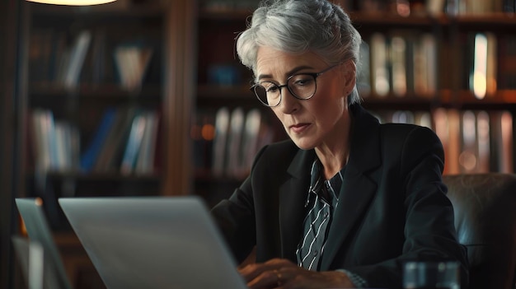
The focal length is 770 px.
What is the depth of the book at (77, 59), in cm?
372.3
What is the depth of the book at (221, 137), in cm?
369.5
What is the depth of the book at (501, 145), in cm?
364.3
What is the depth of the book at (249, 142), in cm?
369.3
